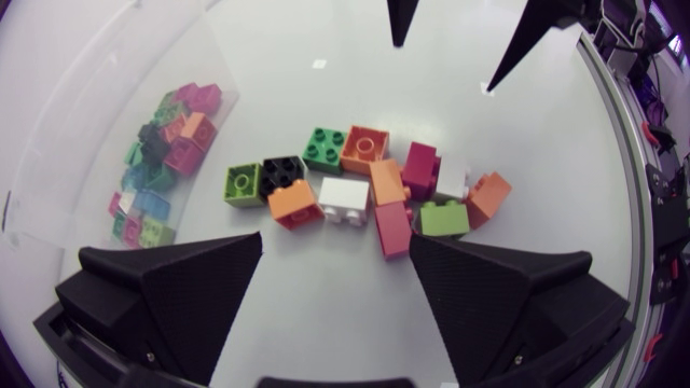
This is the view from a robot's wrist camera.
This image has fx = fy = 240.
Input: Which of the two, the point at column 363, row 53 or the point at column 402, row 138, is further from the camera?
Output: the point at column 363, row 53
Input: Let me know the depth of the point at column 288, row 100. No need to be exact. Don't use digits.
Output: two hundred fifty-four millimetres
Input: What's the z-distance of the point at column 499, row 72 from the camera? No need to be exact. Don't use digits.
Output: one hundred eleven millimetres
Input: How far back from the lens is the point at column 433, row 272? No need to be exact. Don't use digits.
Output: eighty-two millimetres
